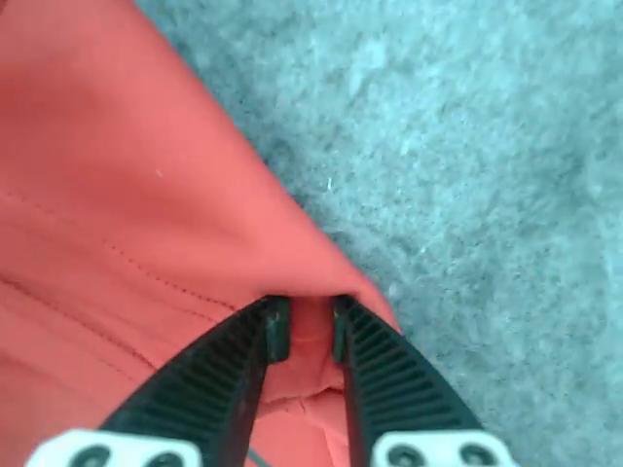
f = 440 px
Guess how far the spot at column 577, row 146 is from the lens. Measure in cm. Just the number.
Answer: 11.5
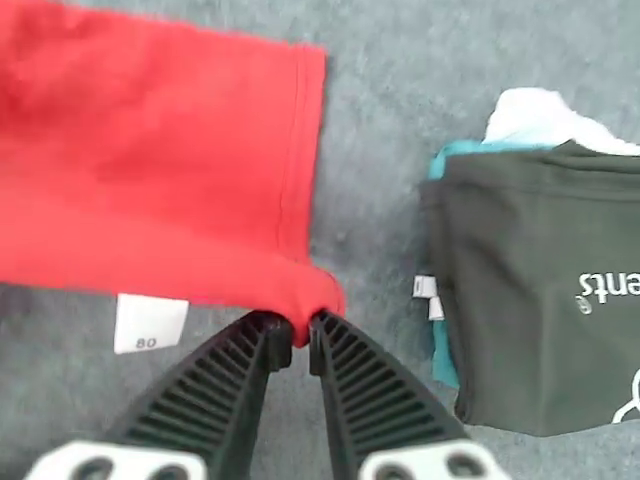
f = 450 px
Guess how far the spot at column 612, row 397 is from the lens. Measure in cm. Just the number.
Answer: 24.9
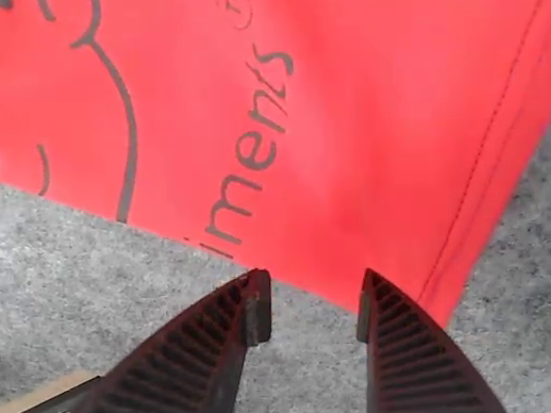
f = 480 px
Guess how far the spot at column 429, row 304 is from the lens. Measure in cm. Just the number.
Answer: 17.3
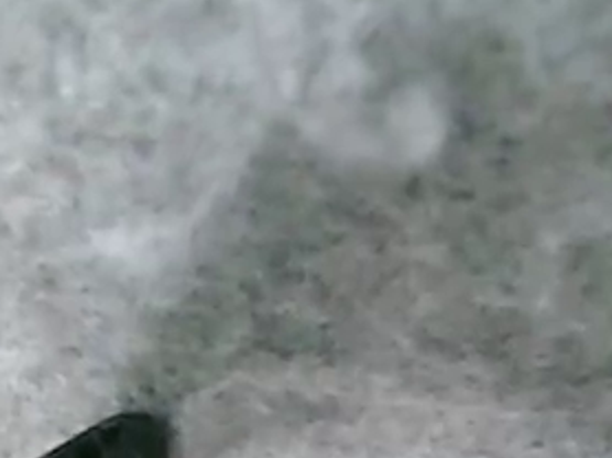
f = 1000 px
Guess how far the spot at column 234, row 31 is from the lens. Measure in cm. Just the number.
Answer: 9.1
